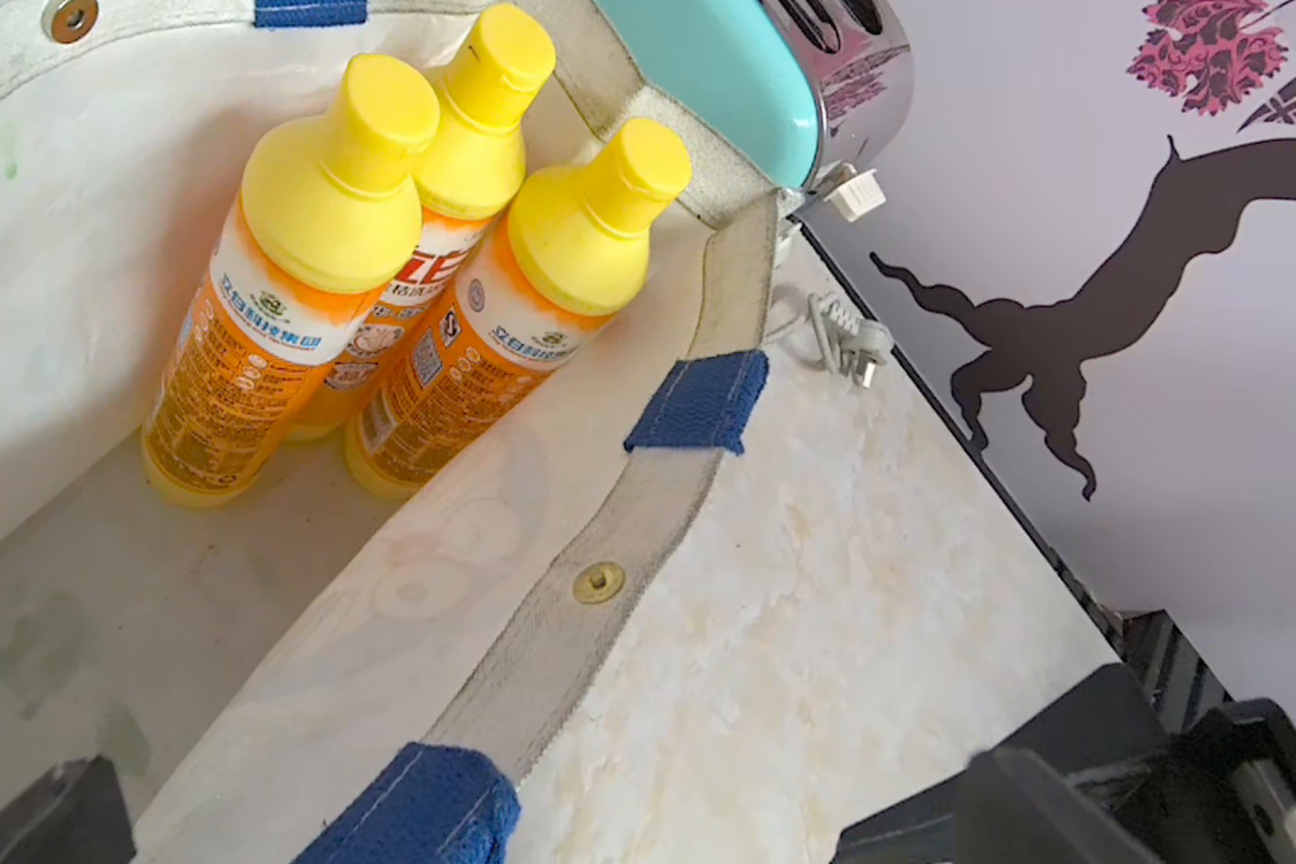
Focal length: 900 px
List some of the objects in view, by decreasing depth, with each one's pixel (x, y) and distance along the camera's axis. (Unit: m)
orange yellow bottle: [570, 250]; 0.302 m
orange yellow bottle: [473, 167]; 0.297 m
orange yellow bottle: [327, 210]; 0.259 m

